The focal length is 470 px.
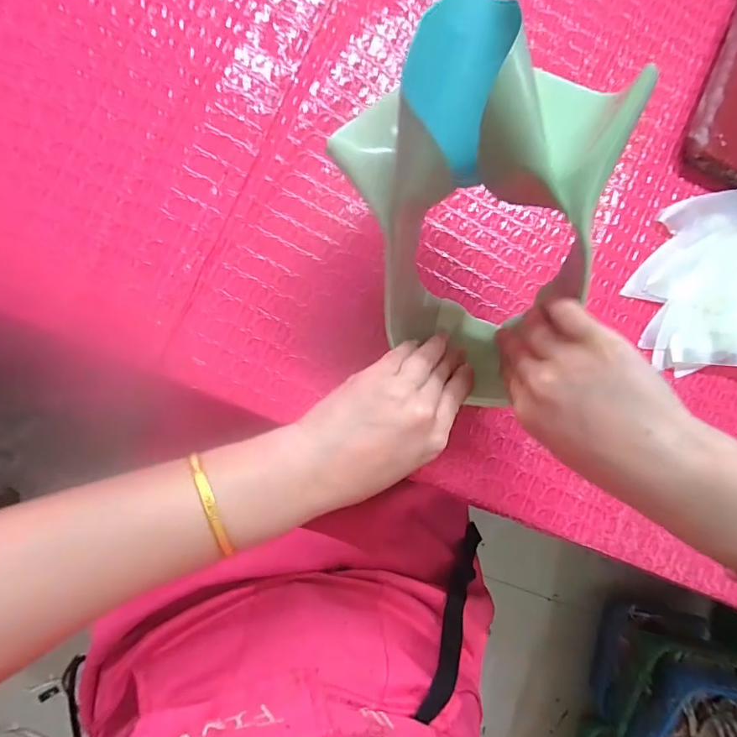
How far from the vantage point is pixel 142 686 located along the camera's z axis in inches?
12.30

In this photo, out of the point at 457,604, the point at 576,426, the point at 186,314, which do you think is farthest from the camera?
the point at 457,604

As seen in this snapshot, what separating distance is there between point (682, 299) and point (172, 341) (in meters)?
0.382

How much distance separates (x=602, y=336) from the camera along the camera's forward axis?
0.216 meters

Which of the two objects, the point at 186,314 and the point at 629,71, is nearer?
the point at 186,314

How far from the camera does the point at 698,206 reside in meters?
0.372

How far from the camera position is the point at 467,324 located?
323mm

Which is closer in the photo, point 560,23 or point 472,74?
point 472,74

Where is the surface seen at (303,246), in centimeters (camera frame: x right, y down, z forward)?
(-4.4, -8.3, 33.3)

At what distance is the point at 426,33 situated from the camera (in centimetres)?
21.8

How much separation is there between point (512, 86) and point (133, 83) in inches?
10.15

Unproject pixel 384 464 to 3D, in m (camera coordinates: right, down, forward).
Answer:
(0.009, 0.052, 0.247)

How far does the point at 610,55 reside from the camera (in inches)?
14.94

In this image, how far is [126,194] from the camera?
0.322 metres

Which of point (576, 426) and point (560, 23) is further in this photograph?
point (560, 23)

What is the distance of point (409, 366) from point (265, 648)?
22.9 cm

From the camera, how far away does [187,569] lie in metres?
0.213

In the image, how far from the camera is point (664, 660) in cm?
95.4

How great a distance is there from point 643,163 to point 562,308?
233 millimetres

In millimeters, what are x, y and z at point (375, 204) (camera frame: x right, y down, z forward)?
(5, -83, 246)

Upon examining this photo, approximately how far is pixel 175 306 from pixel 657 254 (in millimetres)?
364

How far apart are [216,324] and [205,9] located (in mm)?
215

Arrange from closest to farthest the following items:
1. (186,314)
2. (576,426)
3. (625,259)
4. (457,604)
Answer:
(576,426), (186,314), (625,259), (457,604)
